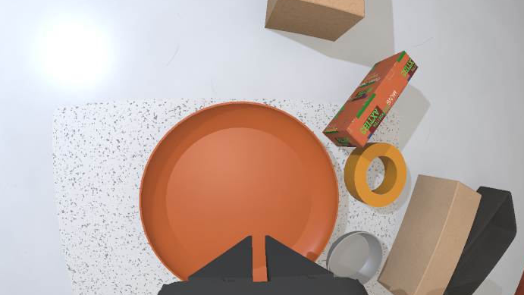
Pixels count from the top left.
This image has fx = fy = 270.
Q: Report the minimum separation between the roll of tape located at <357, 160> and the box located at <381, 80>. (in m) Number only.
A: 0.014
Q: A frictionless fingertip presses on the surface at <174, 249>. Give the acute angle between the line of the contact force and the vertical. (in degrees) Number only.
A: 27
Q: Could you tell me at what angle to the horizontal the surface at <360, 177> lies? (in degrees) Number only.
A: 0
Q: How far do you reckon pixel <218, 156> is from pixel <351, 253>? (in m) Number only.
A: 0.143
